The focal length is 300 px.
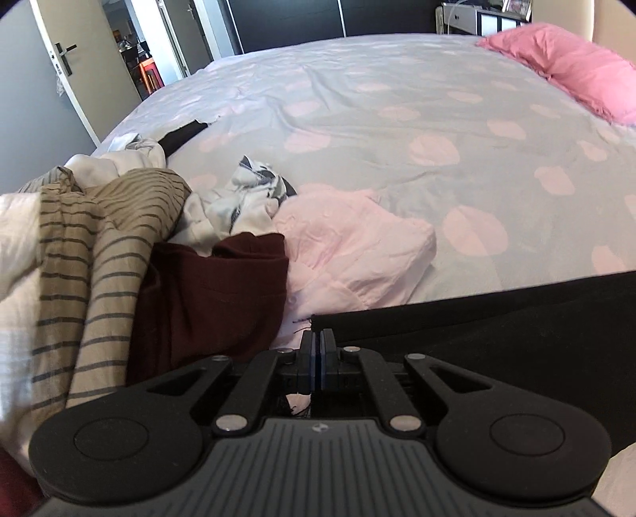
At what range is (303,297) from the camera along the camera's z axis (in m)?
0.19

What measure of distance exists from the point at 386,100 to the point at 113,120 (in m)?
1.79

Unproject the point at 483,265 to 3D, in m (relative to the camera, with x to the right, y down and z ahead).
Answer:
(0.136, 0.002, 0.221)

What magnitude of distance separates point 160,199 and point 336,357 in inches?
6.02

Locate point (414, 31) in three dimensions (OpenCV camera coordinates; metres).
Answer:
(0.622, -1.551, 1.452)

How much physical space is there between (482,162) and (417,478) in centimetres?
35.9

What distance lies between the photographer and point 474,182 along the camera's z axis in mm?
286

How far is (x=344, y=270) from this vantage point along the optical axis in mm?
199

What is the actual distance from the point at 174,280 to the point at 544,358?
0.815 ft

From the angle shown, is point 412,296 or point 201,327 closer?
point 201,327

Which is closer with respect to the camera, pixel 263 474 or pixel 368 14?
pixel 263 474

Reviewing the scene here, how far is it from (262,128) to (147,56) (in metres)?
3.17

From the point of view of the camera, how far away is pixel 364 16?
140.5 cm

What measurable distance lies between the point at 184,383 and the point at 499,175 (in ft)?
1.16

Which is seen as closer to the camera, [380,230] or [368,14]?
[380,230]

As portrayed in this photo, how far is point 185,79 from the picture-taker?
91.6 centimetres

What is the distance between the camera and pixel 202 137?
1.525 feet

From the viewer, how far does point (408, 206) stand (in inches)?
10.84

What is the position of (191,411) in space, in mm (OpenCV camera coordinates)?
(-31, 35, 60)

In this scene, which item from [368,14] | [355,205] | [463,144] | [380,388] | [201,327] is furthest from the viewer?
[368,14]

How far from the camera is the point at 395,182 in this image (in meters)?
0.30

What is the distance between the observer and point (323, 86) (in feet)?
1.73

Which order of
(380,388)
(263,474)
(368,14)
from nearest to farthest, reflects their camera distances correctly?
(263,474) < (380,388) < (368,14)
